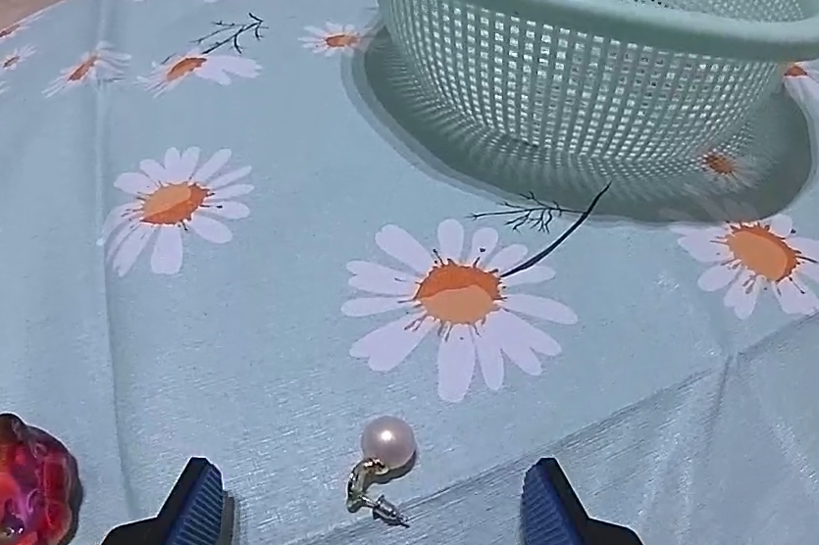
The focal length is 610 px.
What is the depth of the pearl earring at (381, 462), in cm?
13.5
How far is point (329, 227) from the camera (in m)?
0.183
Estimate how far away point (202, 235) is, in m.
0.184
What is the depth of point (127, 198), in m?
0.200
